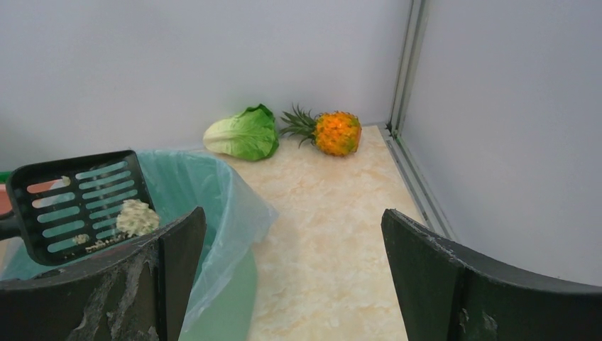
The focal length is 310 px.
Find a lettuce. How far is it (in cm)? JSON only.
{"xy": [241, 136], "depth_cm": 70.7}
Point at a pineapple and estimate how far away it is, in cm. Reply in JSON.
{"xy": [333, 129], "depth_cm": 67.5}
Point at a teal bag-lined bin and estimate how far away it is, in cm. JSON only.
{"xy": [193, 180], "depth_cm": 40.4}
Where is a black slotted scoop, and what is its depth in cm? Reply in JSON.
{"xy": [61, 218], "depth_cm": 29.5}
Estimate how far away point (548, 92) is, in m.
0.376
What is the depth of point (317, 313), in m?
0.499
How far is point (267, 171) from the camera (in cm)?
71.9
